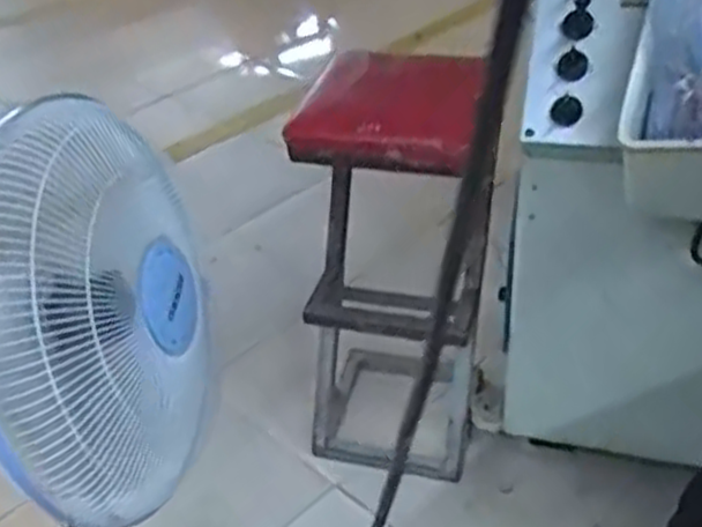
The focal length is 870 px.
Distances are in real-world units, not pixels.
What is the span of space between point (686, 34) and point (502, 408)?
2.579ft

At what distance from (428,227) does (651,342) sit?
0.859m

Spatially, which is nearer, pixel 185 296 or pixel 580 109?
pixel 185 296

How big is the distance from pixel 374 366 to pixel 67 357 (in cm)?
104.7

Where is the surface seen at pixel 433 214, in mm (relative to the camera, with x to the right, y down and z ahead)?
(194, -116, 2052)

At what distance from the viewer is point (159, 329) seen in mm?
849

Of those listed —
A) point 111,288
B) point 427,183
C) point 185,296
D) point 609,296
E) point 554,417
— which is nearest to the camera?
point 111,288

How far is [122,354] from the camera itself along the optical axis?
826mm

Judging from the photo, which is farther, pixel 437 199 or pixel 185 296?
pixel 437 199

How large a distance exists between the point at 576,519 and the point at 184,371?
89.2 centimetres

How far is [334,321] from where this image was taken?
1.488 m

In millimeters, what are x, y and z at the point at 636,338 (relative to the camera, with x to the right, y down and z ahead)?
(419, 109, 1288)

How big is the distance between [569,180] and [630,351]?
297 millimetres

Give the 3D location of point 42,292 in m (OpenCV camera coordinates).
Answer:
(-0.272, 0.026, 0.754)

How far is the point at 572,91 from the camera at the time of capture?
1.146 metres

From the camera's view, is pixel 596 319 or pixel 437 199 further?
pixel 437 199

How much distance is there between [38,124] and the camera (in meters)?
0.796

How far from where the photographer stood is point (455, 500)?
5.076 feet

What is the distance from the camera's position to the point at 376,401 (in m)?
1.714

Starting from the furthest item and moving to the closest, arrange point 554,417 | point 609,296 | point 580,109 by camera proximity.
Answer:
point 554,417 > point 609,296 > point 580,109

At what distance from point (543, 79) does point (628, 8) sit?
0.139 meters

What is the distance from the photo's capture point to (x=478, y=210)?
146.3 centimetres

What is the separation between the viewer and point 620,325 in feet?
4.242
